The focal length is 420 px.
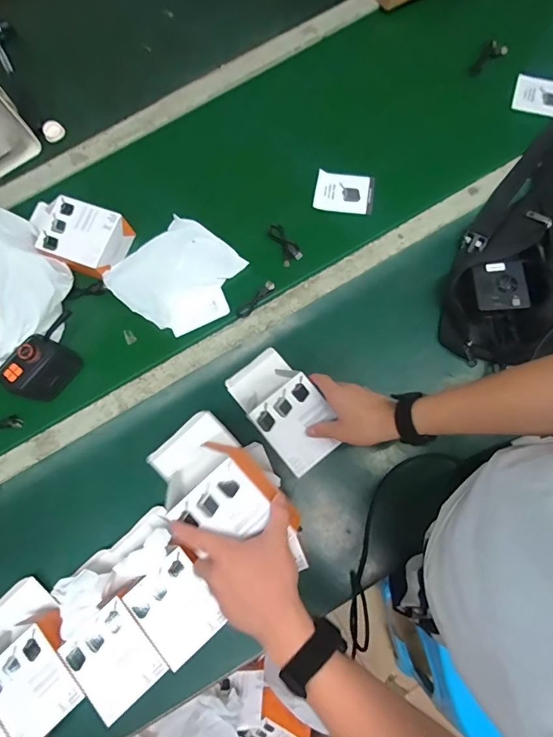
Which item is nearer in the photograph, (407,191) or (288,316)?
(288,316)

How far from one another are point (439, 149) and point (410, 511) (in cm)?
108.1

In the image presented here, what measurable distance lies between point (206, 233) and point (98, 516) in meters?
0.480

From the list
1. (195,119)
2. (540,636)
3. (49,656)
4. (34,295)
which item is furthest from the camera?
(195,119)

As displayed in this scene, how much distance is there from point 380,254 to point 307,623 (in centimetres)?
54.8

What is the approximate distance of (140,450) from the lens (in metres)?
0.673

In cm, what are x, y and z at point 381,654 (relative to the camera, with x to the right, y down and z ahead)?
(31.8, 86.3, 126.7)

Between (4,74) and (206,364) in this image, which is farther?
(4,74)

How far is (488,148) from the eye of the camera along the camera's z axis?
117.2cm

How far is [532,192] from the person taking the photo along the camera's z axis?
2.301 feet

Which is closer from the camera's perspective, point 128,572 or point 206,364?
point 128,572

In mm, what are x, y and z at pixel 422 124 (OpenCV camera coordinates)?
(401, -670, 1151)

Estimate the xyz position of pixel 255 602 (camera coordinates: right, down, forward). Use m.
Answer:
(-0.019, 0.214, 0.383)

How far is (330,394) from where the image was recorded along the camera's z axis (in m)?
0.552

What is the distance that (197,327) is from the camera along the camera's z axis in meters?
0.696

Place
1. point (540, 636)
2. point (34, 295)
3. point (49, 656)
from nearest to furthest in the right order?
point (540, 636), point (49, 656), point (34, 295)

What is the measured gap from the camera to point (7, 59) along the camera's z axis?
2.708ft

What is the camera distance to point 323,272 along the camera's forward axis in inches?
27.32

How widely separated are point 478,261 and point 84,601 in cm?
72.4

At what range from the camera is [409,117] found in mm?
1130

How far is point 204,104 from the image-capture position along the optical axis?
79.4cm

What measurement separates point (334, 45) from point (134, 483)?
97.9 centimetres

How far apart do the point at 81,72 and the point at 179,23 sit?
0.731ft
